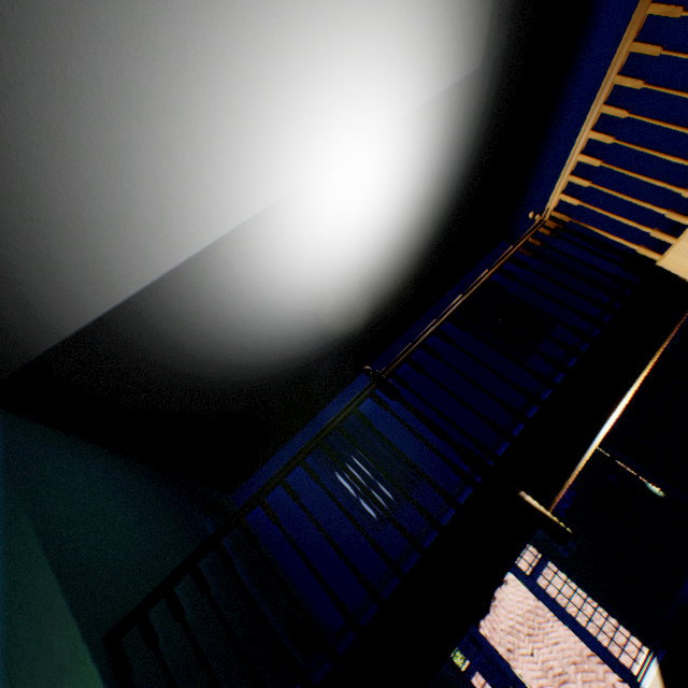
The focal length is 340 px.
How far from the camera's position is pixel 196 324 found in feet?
12.7

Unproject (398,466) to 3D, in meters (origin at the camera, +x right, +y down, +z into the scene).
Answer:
(1.08, 2.42, 6.83)

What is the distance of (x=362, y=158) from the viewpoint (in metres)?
4.17

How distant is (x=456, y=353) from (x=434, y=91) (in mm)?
5461

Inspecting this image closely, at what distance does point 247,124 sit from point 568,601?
11.9 metres

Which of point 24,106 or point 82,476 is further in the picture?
point 82,476

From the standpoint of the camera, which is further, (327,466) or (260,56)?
(327,466)

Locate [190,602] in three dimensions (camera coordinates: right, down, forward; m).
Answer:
(-1.40, 2.36, 3.14)

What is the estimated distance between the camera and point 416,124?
4.49 meters

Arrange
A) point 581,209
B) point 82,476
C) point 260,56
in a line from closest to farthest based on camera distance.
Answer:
1. point 260,56
2. point 82,476
3. point 581,209

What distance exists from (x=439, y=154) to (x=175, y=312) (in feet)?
14.5

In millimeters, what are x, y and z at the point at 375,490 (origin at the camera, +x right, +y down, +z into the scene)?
(624, 2886, 6766)

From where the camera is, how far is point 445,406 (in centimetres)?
766

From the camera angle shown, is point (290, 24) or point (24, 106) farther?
point (290, 24)

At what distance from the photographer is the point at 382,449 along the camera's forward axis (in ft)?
23.0

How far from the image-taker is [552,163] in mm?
7781

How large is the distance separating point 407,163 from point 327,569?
693 centimetres

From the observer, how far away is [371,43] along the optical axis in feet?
11.0

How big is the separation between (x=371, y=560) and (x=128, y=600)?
4.82 meters

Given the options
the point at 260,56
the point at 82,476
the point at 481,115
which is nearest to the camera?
the point at 260,56

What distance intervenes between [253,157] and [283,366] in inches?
127

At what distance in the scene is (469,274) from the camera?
955cm

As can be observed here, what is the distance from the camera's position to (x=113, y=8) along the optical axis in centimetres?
203
